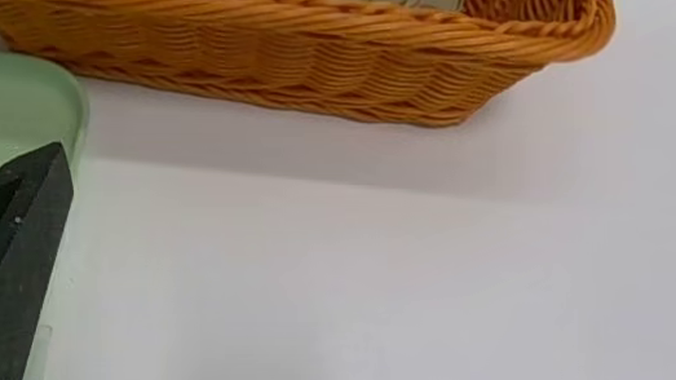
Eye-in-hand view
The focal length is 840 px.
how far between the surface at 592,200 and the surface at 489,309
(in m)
0.090m

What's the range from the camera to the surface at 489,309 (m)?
0.355m

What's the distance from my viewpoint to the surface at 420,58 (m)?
0.346m

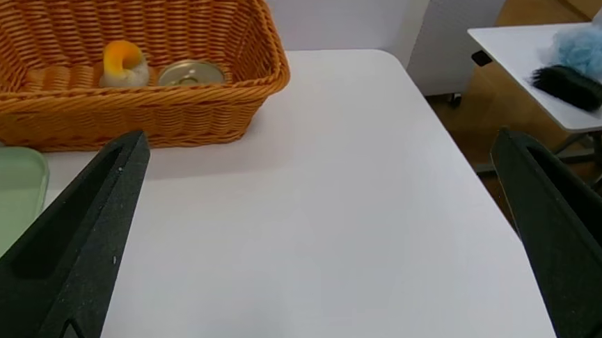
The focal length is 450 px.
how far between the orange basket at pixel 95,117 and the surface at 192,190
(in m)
0.102m

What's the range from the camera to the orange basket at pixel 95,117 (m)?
0.372m

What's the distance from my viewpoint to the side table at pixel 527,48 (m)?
1.200m

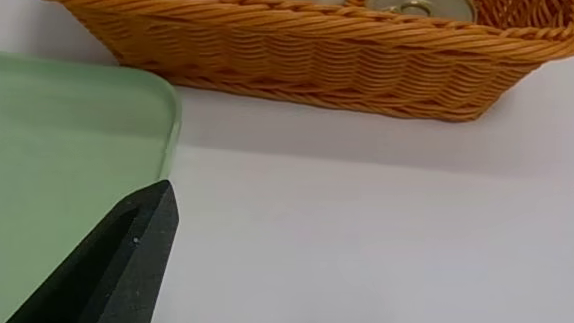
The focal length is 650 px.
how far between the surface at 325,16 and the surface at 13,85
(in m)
0.193m

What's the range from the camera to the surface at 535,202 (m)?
0.361m

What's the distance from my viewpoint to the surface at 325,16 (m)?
0.317m

